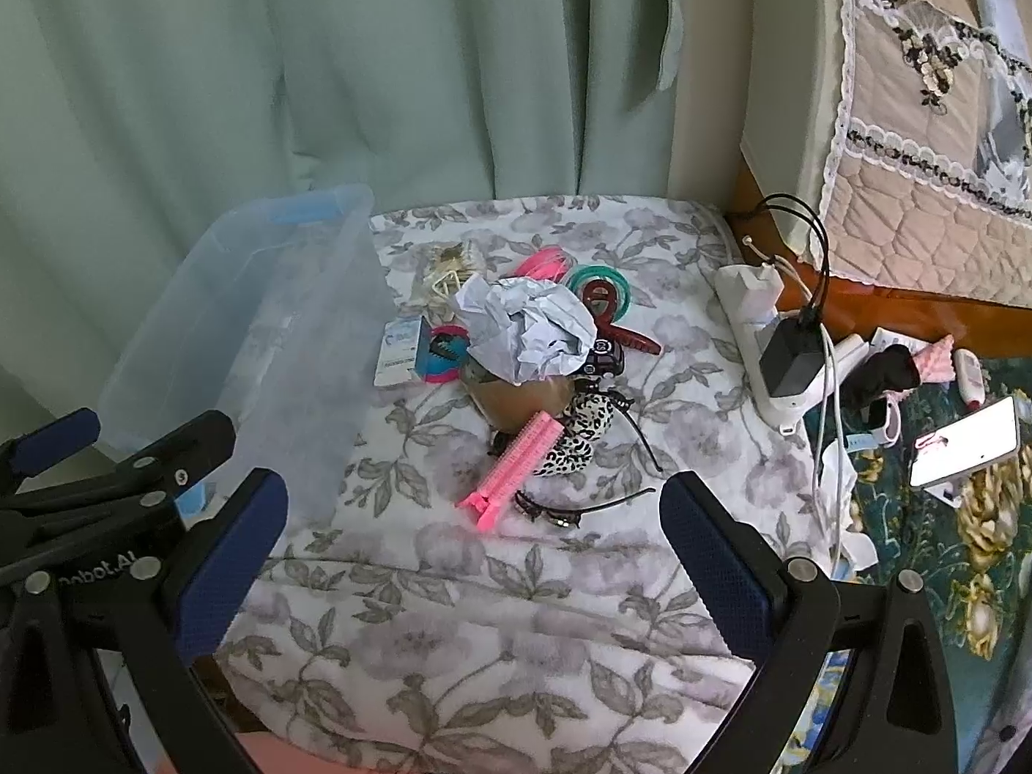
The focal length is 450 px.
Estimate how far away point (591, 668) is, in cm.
21.2
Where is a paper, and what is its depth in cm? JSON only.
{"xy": [528, 327], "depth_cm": 29.8}
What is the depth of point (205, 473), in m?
0.118
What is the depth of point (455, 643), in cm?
24.1
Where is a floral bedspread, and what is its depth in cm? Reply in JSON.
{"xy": [402, 638], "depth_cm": 24.7}
